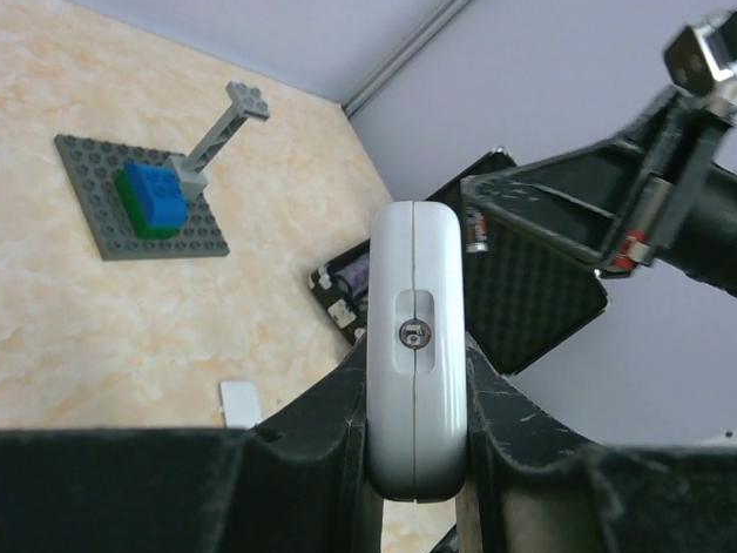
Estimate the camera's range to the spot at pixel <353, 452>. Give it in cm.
Maybe 7.9 centimeters.
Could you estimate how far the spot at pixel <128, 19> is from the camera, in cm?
Roughly 65.8 centimeters from the viewpoint.
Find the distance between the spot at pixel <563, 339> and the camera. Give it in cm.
Around 76.2 centimeters.
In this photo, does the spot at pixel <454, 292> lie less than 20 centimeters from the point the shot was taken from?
yes
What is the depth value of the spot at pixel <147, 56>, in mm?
That's 641 millimeters.
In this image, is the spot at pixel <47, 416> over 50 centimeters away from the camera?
no
